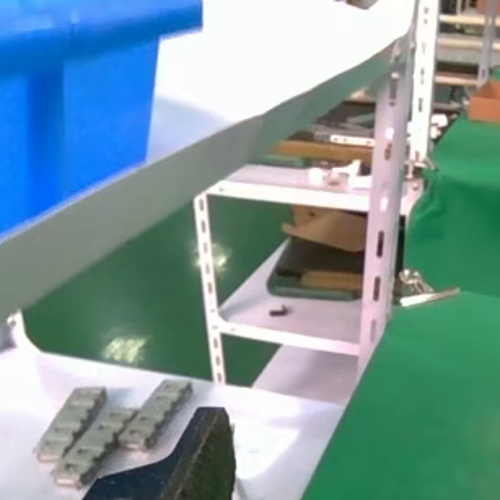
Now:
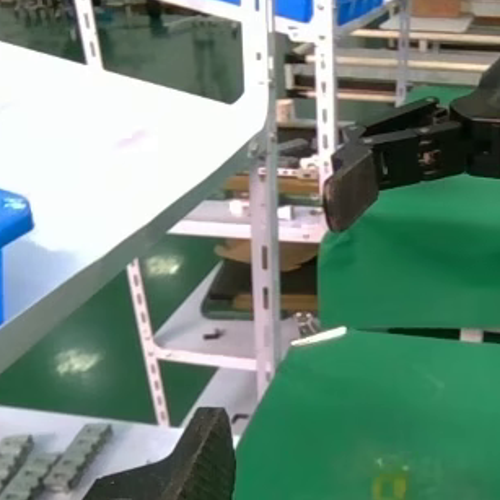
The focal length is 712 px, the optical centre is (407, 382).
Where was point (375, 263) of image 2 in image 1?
[466, 236]
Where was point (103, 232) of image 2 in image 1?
[253, 95]
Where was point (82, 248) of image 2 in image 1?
[224, 109]
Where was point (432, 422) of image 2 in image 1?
out of view
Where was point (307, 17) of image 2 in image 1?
out of view
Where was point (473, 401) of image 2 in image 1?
out of view
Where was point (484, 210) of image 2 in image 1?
out of view
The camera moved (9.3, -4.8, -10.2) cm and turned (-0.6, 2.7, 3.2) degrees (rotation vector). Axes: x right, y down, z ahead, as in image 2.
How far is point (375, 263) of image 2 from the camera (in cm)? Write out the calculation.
In image 1: (466, 236)
Lens distortion: small
Corrected for the turn = (466, 236) rotated by (0.6, -2.7, -3.2) degrees = (424, 226)
Disparity in x = 424 − 375 = 49 px
Pixels from centre = 424 − 407 = 17 px
Depth = (focal length × move right − pixels from centre × move ahead) ÷ disparity = (712 × 9.3 − 17 × (-10.2)) ÷ 49 = (6621.6 − (-173.4)) ÷ 49 = 6795 ÷ 49 = 138.7 cm
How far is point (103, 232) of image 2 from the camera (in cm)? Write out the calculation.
In image 1: (253, 95)
Lens distortion: small
Corrected for the turn = (253, 95) rotated by (0.6, -2.7, -3.2) degrees = (200, 93)
Disparity in y = 93 − 232 = -139 px
Pixels from centre = 93 − 382 = -289 px
Depth = (focal length × move down − pixels from centre × move ahead) ÷ disparity = (712 × (-4.8) − (-289) × (-10.2)) ÷ (-139) = (-3417.6 − 2947.8) ÷ (-139) = -6365.4 ÷ (-139) = 45.8 cm
